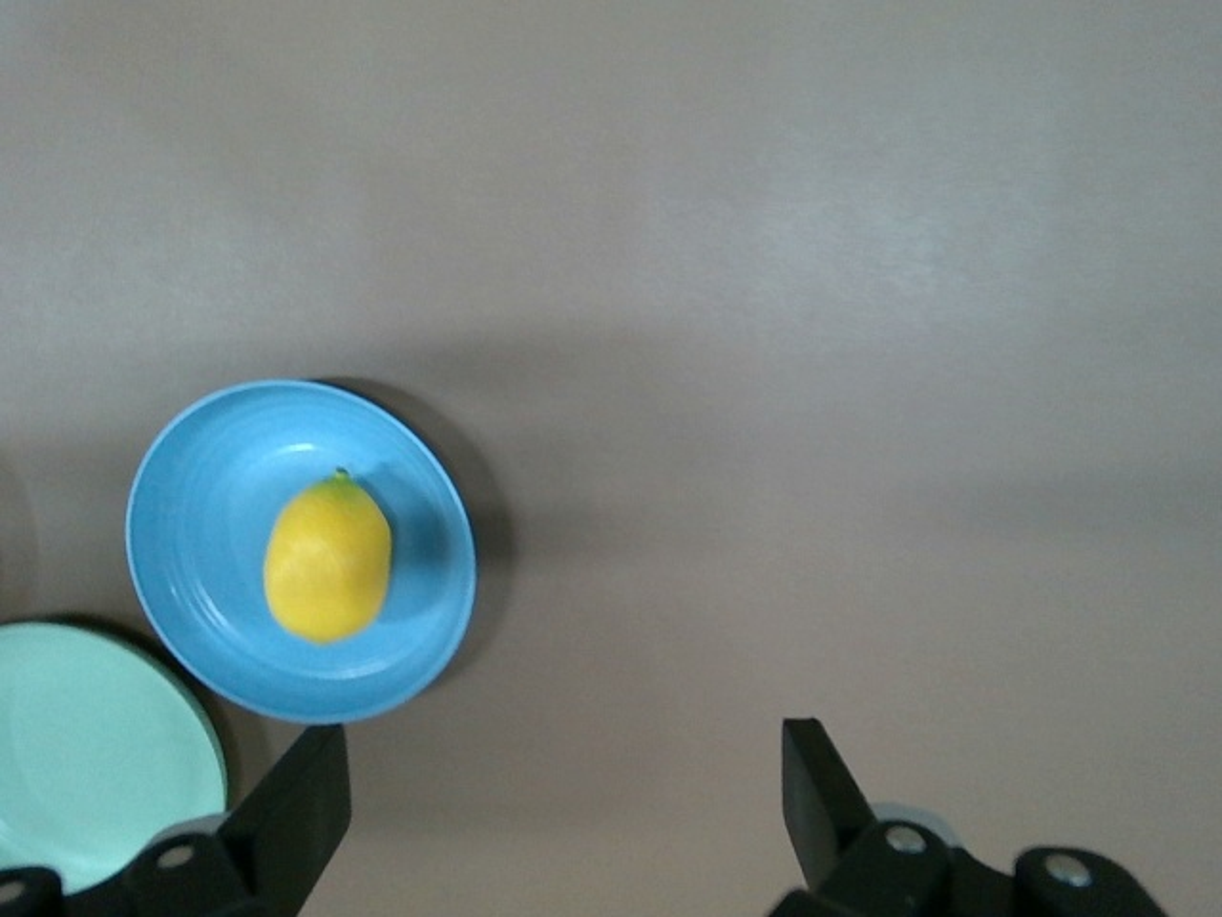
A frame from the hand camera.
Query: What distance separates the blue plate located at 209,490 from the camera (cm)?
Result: 41.3 cm, roughly.
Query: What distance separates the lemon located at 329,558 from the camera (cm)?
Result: 36.3 cm, roughly.
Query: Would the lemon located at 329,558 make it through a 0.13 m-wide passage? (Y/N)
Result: Y
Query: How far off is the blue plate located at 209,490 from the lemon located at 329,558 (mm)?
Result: About 106 mm, straight-line.
